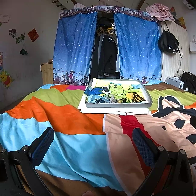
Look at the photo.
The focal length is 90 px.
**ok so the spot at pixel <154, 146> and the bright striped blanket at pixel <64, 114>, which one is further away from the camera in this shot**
My answer is the bright striped blanket at pixel <64, 114>.

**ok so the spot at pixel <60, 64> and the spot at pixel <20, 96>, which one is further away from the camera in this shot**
My answer is the spot at pixel <20, 96>.

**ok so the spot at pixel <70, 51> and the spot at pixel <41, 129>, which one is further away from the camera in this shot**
My answer is the spot at pixel <70, 51>.

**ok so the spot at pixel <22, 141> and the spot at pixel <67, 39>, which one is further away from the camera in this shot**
My answer is the spot at pixel <67, 39>.

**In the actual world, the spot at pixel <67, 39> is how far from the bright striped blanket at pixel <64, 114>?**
My estimate is 122.2 cm.

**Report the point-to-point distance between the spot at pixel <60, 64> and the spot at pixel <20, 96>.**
137.0 cm

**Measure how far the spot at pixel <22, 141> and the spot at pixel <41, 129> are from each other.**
About 9.0 cm, straight-line.

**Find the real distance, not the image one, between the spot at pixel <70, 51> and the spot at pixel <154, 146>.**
Around 141.0 cm.

